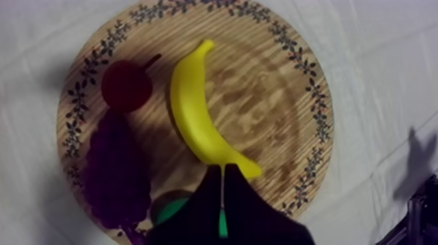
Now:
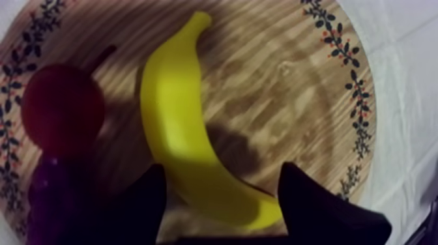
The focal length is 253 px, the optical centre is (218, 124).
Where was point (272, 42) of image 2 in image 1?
[254, 59]
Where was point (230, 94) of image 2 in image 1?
[226, 89]
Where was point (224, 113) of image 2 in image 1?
[222, 101]
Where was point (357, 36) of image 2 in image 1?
[314, 56]
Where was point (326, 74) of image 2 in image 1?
[291, 80]
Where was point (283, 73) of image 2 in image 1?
[260, 78]
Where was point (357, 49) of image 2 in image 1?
[314, 64]
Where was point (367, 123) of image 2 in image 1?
[325, 116]
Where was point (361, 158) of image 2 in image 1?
[323, 142]
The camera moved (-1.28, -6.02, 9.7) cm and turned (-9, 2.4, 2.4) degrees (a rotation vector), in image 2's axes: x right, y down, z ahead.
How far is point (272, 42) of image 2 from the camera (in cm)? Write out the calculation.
In image 1: (254, 59)
Lens distortion: too large to triangulate
Depth by eye ≈ 16.4 cm
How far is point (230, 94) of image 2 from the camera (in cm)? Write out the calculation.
In image 1: (226, 89)
Lens distortion: small
Corrected for the turn = (226, 89) rotated by (9, -2.4, -2.4) degrees = (213, 47)
Parallax in y = 47 - 94 = -47 px
Pixels from centre = 47 - 124 = -77 px
Depth = (focal length × move down - pixels from centre × move ahead) / parallax = (253 × (-6.02) - (-77) × 9.7) / (-47) = (-1523.06 - (-746.9)) / (-47) = -776.16 / (-47) = 16.5 cm
